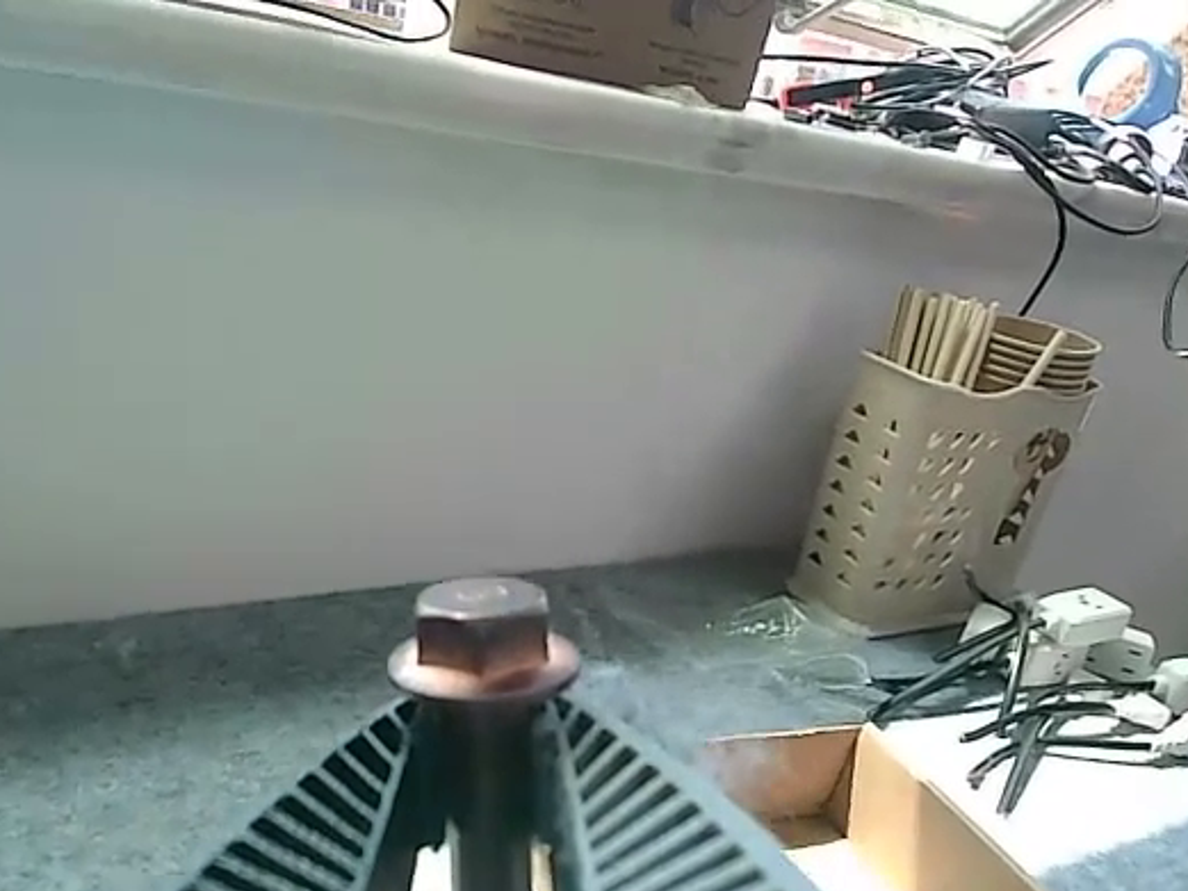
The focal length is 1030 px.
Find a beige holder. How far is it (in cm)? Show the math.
Location: (938, 484)
Edge pixels: (879, 634), (973, 392)
Size in the image = √((973 - 879)² + (634 - 392)²) = 260 px
Physical size ≈ 15.8 cm
Depth = focal length · physical size / size in the image = 1030 · 15.8 / 260 = 62.6 cm
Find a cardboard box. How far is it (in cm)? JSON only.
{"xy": [635, 44], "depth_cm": 51.6}
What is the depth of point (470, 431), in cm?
55.0
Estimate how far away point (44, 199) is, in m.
0.401
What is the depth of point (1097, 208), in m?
0.692
